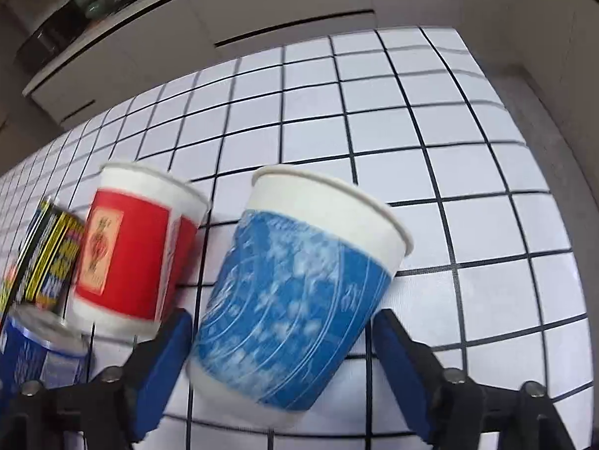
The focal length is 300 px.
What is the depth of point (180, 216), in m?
0.135
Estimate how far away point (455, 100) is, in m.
0.178
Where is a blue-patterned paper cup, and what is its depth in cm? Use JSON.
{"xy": [298, 303], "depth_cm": 9.6}
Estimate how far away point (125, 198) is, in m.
0.126
